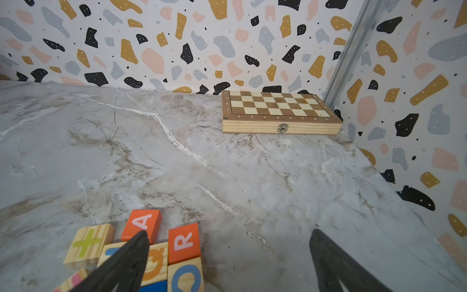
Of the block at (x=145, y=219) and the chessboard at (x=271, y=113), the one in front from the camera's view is the block.
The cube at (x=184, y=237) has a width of three centimetres.
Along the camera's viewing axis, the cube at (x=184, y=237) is seventeen centimetres out.
